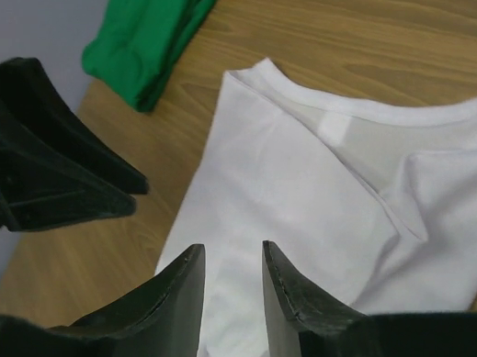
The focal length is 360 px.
(1) Approach-axis distance from fingertips to the white cloth seen at <393, 205>, please. (Unit: m)
Solution: 0.064 m
(2) Which way should the end effector shift to line up with the white cloth seen at <393, 205>, left or right?
Solution: right
